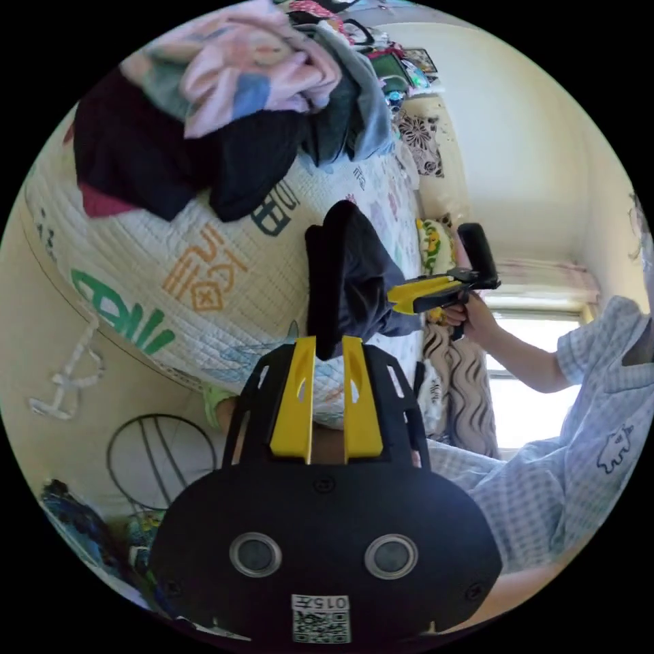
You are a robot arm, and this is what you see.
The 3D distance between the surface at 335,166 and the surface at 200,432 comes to 67.3 centimeters.
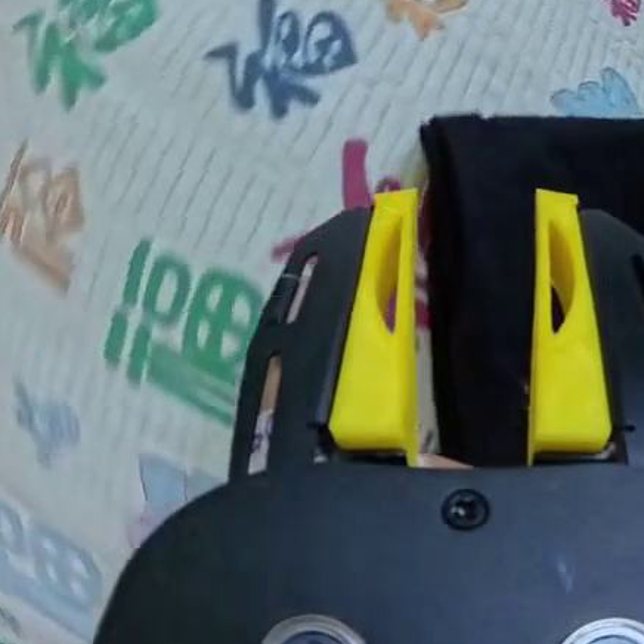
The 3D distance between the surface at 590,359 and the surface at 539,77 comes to 19.2 centimeters.
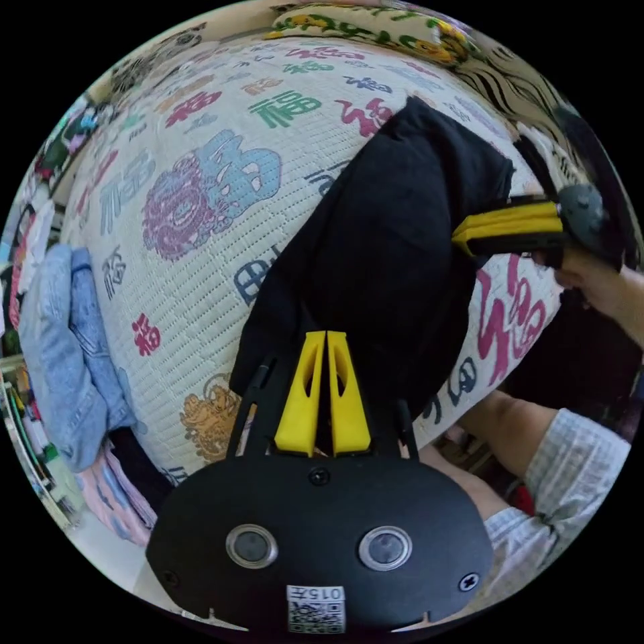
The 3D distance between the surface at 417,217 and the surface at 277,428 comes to 17.3 centimeters.
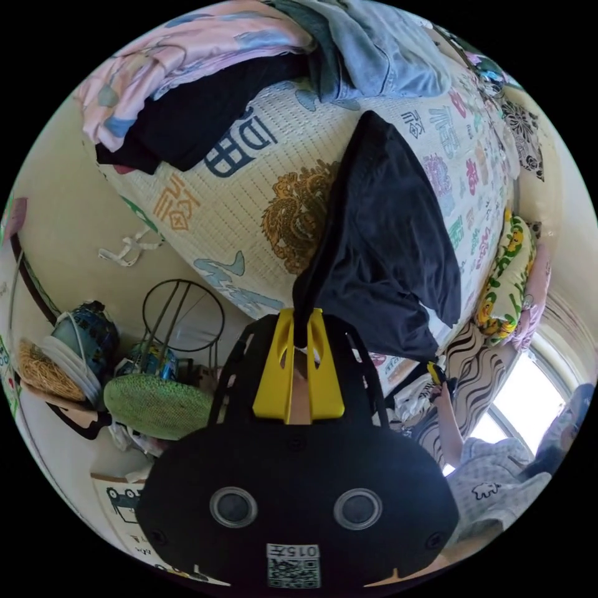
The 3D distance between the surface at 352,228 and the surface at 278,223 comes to 8.6 centimeters.
